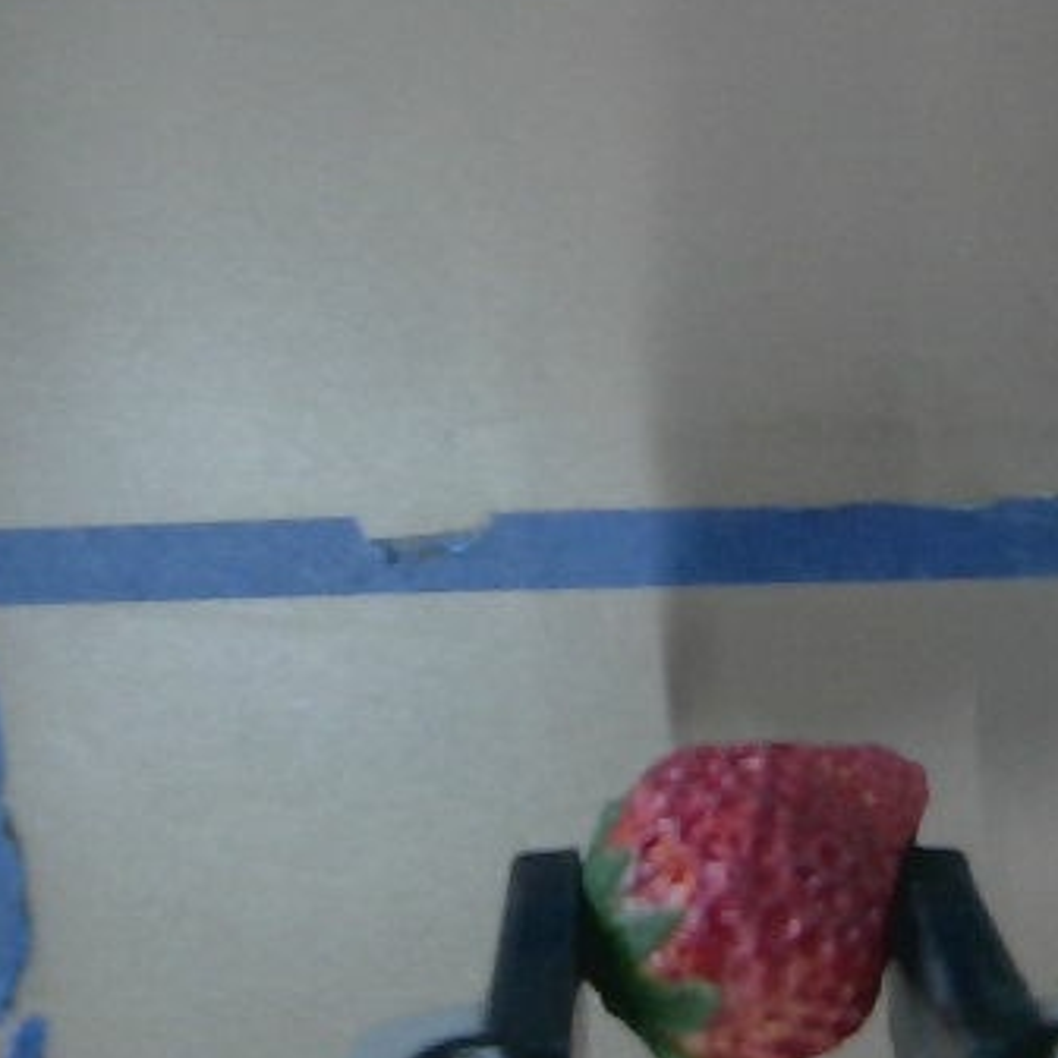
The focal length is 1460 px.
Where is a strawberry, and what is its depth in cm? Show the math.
Position in the image: (741, 870)
Edges: (587, 869), (886, 944)
Apparent size = sqrt((886 - 587)**2 + (944 - 869)**2) = 308 px
True size ~ 2.9 cm
Distance from the camera = focal length * true size / apparent size = 1460 * 2.9 / 308 = 13.7 cm
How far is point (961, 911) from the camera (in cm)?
14.1
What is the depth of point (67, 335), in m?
0.172
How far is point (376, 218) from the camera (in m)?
0.166
